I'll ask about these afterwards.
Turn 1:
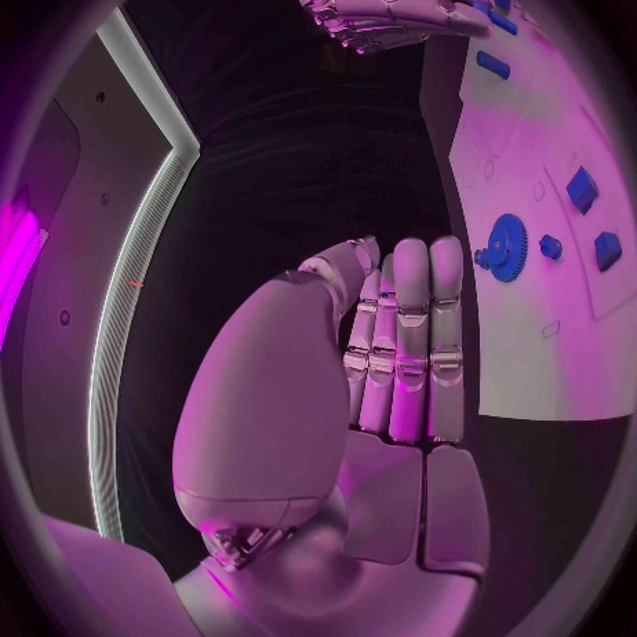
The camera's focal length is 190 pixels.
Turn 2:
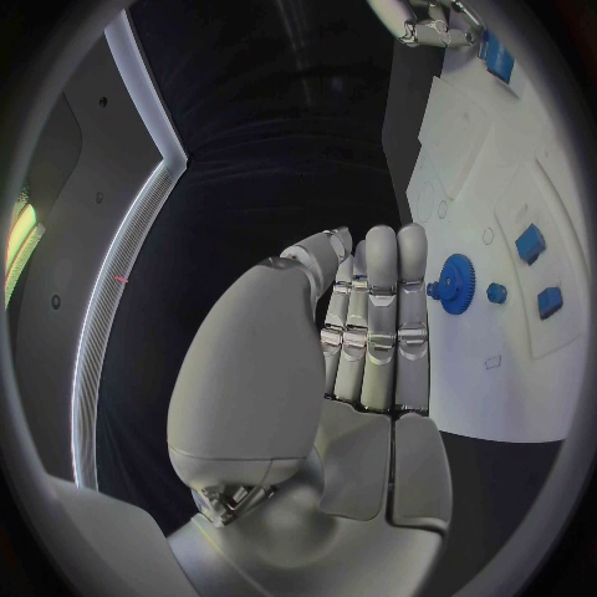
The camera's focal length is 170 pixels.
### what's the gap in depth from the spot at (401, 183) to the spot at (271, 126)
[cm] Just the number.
59.2

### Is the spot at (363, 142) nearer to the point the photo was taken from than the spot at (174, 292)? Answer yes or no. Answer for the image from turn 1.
yes

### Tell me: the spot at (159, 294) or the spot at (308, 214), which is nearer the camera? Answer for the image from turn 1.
spot at (308, 214)

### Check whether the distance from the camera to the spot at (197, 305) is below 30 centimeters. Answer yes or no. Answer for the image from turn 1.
no

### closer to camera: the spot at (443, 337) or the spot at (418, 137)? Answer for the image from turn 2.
spot at (443, 337)

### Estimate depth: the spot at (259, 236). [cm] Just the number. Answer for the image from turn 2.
78.6

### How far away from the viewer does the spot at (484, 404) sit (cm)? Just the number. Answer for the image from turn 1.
16.8

